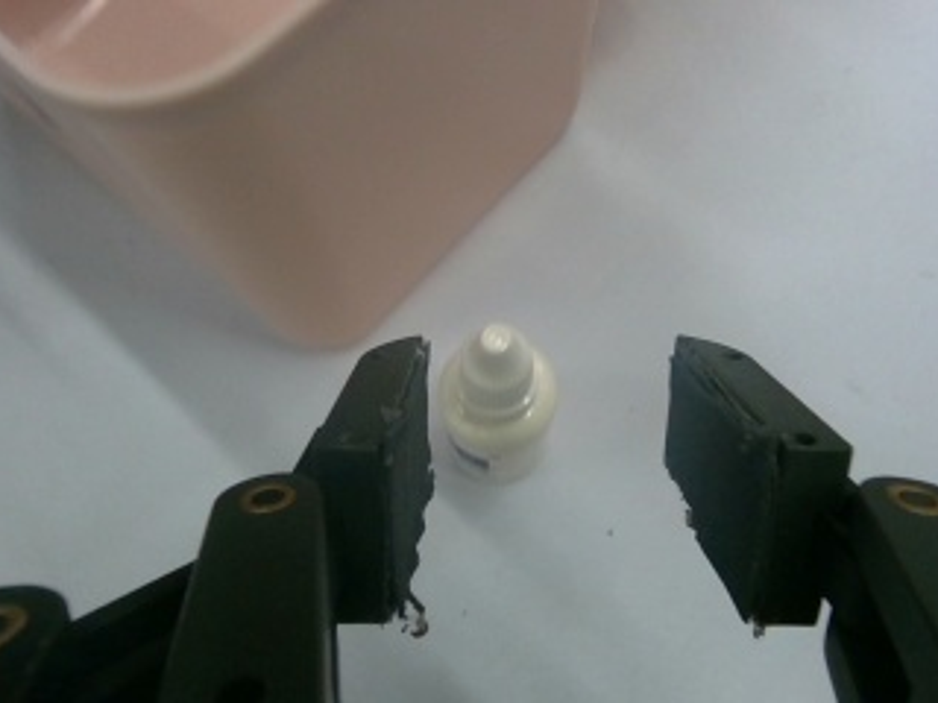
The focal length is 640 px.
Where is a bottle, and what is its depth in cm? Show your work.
Position in the image: (499, 423)
Opposite edges: (441, 402), (555, 402)
Size in the image = 555 - 441 = 114 px
True size ~ 2.8 cm
Depth = focal length * true size / size in the image = 640 * 2.8 / 114 = 15.7 cm
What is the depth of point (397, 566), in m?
0.077
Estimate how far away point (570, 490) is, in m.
0.201
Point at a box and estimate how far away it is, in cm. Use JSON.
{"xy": [315, 162], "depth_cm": 13.6}
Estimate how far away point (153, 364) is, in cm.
21.9
